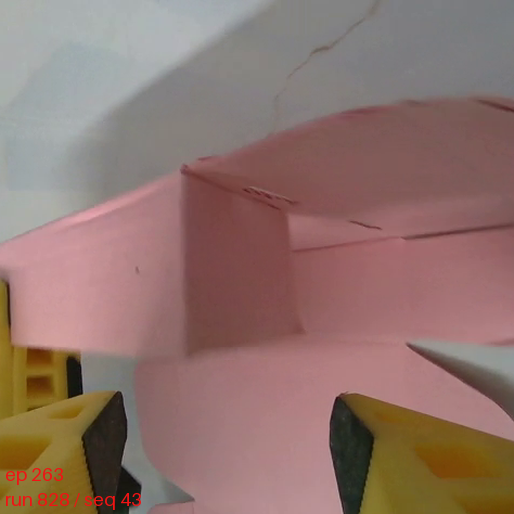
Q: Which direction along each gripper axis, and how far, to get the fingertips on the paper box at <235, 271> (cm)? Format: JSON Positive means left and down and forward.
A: {"left_cm": -0.1, "down_cm": -2.7, "forward_cm": 1.5}
